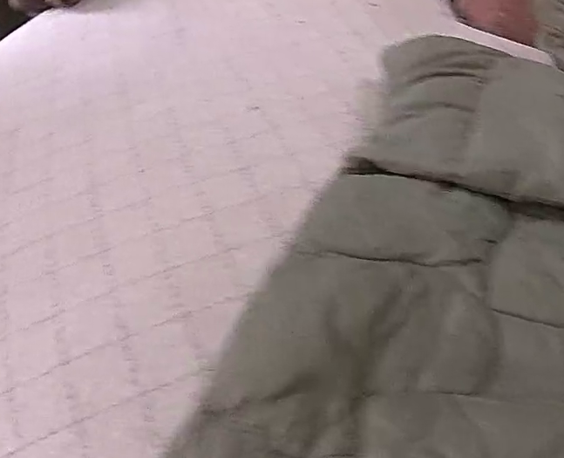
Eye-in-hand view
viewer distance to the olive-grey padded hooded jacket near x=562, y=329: 232 millimetres
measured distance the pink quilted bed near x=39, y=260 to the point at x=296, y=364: 196 millimetres
